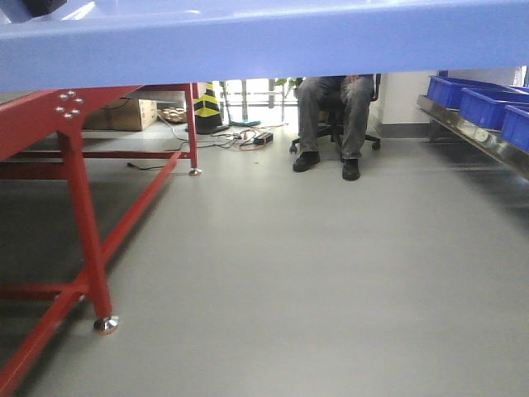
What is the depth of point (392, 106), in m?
3.060
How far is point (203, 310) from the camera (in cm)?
143.3
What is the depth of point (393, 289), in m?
1.511
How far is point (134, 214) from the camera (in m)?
1.778
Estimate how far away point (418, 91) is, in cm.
306.2
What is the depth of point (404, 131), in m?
3.114
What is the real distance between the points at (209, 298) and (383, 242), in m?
0.811
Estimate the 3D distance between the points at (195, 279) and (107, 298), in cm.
35.5
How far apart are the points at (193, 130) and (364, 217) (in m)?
1.195
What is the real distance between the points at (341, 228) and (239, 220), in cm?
50.1
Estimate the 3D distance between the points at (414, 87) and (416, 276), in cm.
197.4
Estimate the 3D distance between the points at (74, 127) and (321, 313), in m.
0.971
